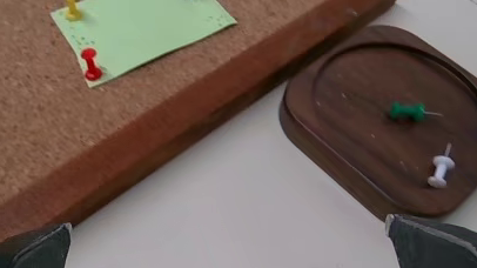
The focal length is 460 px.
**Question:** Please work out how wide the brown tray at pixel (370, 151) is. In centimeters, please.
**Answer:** About 8.9 cm across.

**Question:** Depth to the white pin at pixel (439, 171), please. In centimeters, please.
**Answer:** I'd say 19.0 cm.

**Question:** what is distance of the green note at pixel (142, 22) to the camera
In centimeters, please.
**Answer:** 22.3 cm from the camera.

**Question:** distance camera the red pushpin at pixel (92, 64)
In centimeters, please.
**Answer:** It's about 19.9 cm away.

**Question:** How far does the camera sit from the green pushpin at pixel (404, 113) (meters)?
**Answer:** I'd say 0.204 m.

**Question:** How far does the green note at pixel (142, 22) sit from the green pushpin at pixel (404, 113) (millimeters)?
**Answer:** About 128 mm, straight-line.

